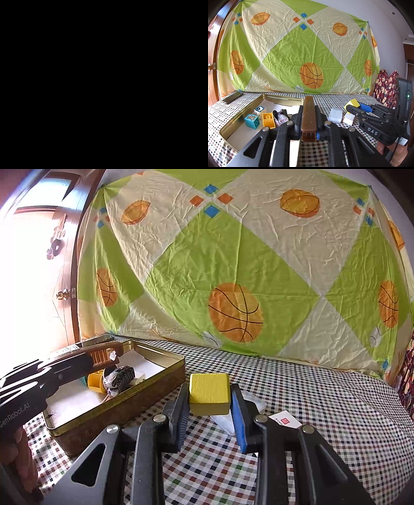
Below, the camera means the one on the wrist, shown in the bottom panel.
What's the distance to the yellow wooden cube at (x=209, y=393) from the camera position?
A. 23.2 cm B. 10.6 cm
B. 10.6 cm
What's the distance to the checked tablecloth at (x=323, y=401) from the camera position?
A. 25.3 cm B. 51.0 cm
A. 25.3 cm
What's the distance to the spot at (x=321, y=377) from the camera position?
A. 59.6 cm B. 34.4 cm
B. 34.4 cm
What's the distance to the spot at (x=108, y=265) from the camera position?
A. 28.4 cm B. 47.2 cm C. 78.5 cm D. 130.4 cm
B. 47.2 cm
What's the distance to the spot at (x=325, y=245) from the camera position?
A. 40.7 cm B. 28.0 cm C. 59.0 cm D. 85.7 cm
B. 28.0 cm
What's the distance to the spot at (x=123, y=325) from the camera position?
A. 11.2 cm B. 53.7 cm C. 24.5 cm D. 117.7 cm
B. 53.7 cm
